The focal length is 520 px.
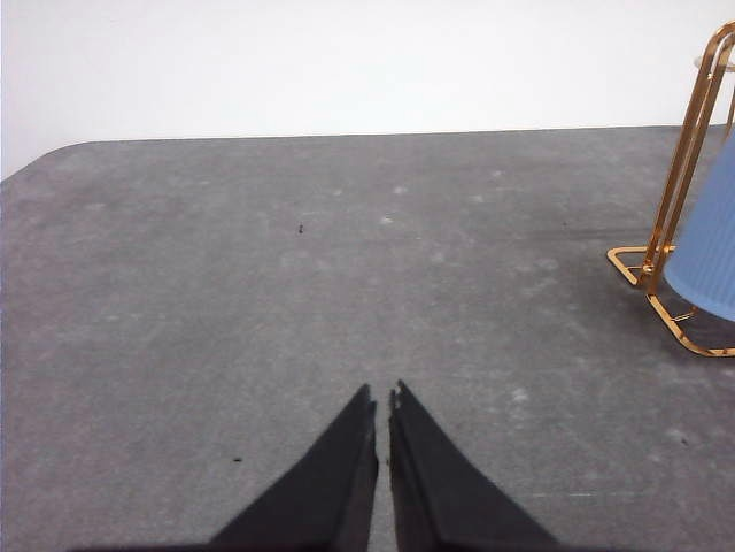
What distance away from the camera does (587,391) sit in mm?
289

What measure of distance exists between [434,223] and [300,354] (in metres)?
0.206

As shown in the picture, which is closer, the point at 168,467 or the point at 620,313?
the point at 168,467

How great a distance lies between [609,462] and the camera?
9.81 inches

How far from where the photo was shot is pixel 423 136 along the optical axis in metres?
0.704

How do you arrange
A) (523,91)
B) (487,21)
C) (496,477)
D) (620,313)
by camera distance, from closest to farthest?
(496,477)
(620,313)
(487,21)
(523,91)

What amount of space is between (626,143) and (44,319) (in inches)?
25.28

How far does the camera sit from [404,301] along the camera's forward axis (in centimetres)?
36.8

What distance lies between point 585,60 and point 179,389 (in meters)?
0.632

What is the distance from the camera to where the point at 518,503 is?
0.232 m

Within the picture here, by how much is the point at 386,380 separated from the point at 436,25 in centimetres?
51.5

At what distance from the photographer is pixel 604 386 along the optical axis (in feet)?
0.961

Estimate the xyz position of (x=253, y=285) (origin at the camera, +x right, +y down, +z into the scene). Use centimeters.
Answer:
(-9.7, 0.8, 39.0)

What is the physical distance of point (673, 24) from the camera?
2.148 feet

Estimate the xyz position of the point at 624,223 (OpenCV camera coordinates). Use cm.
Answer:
(21.4, -4.6, 46.4)

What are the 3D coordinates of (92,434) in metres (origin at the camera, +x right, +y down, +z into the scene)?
(-0.149, 0.082, 0.270)

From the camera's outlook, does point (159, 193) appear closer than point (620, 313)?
No

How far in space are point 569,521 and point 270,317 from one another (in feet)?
0.711

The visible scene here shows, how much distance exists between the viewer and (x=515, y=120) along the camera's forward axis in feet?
2.339

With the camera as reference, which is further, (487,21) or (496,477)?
(487,21)

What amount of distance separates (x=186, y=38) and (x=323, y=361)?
52.9 centimetres

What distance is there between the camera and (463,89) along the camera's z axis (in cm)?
69.1

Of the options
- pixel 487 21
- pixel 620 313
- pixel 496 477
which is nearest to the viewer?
pixel 496 477
